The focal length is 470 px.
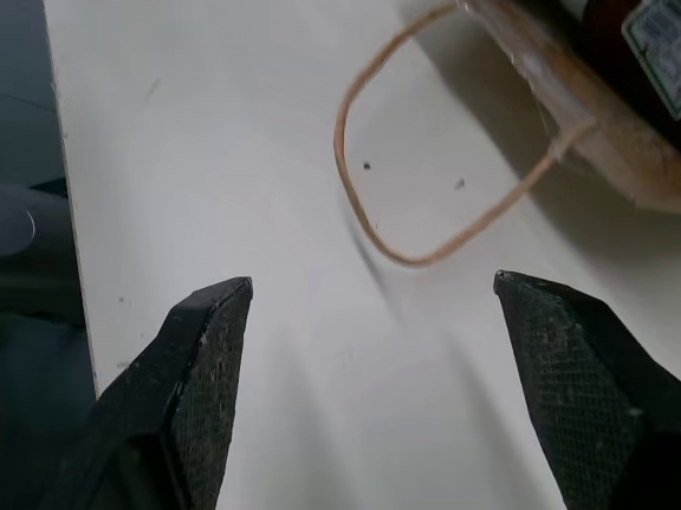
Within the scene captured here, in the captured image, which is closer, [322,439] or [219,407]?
[219,407]

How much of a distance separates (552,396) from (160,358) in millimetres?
63

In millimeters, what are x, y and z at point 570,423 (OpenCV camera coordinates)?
(36, 26, 73)

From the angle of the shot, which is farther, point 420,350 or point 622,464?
point 420,350

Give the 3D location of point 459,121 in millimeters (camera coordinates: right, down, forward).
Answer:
(57, -64, 224)

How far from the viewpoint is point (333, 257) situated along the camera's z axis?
0.619ft

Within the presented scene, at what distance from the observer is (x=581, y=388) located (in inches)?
2.79

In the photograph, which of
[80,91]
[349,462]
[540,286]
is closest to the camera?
[540,286]

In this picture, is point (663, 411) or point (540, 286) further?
point (540, 286)

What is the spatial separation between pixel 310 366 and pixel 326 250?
0.05 meters

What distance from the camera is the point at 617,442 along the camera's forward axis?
0.206 feet

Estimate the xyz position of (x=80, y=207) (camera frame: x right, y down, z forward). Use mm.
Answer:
(-113, -21, 198)

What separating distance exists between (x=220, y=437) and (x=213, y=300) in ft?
0.08

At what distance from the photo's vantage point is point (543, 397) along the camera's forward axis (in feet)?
0.27

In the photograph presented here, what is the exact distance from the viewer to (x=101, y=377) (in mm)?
169

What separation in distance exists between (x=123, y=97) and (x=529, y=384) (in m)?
0.22

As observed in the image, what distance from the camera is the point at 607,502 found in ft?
0.21

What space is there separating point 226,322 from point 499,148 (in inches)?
6.92

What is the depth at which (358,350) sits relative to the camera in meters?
0.17

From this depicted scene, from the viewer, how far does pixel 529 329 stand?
0.292ft

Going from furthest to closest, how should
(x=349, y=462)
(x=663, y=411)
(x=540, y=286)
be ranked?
(x=349, y=462), (x=540, y=286), (x=663, y=411)

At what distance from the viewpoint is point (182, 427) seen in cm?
6.2

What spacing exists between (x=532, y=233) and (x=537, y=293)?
12.1 cm
